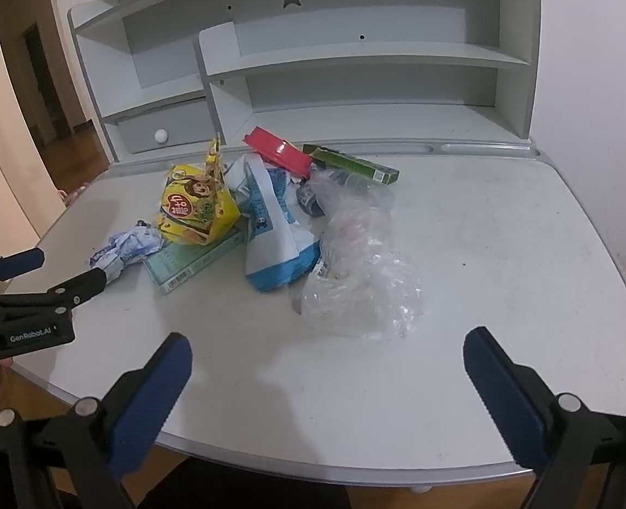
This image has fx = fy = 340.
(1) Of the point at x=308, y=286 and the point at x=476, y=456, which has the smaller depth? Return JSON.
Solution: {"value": "point at x=476, y=456"}
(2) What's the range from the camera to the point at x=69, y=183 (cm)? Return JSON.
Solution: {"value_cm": 230.4}
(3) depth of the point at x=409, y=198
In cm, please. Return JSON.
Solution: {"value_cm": 34.4}
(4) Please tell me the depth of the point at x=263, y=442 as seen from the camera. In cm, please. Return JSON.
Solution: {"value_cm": 18.8}
